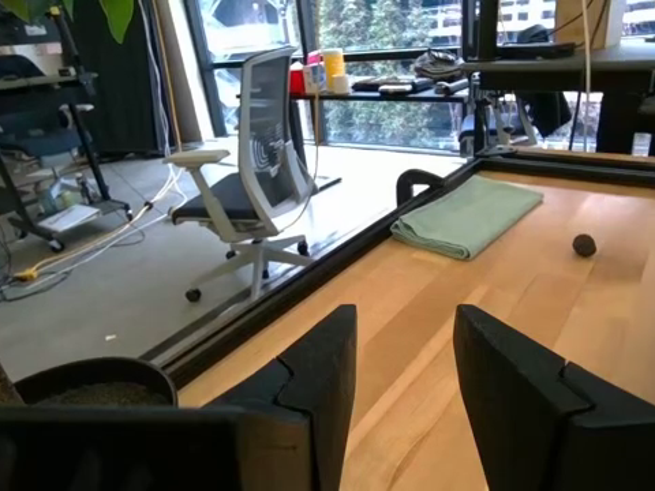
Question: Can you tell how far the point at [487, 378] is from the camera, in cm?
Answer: ~8.0 cm

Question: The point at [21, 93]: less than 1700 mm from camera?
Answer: no

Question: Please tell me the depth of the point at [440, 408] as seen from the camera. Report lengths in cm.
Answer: ~31.8 cm

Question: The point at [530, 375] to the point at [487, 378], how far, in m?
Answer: ~0.015 m

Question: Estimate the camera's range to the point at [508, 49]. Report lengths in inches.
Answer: ~44.0 in

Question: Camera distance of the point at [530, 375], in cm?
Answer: ~6.6 cm

